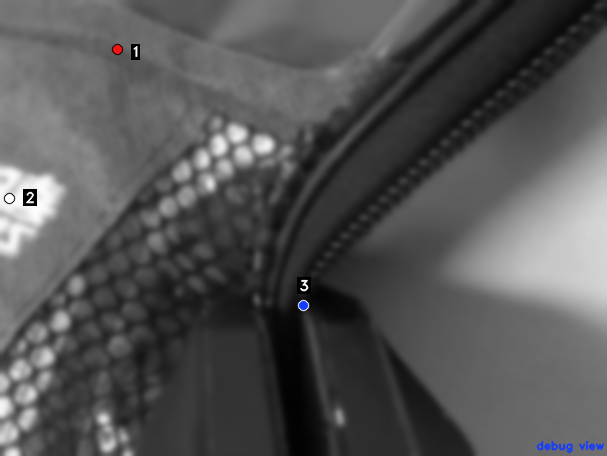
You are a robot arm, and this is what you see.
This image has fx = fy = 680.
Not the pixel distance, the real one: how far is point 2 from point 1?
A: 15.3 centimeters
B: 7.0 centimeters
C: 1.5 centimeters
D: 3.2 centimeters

D

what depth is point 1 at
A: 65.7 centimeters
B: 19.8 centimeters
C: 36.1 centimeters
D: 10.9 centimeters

D

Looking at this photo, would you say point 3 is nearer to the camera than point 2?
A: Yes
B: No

A

